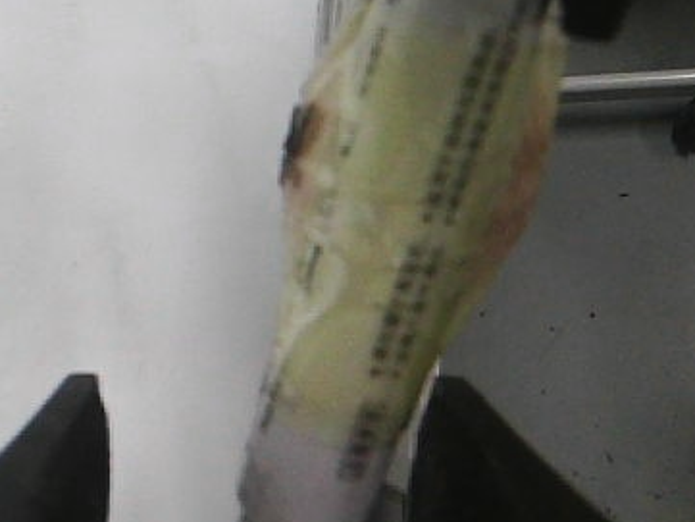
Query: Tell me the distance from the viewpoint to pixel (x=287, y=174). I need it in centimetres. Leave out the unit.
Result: 10
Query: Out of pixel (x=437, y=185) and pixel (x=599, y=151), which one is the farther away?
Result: pixel (x=599, y=151)
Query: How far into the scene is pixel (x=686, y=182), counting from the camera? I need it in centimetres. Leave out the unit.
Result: 108
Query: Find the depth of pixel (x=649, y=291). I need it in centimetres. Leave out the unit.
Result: 105
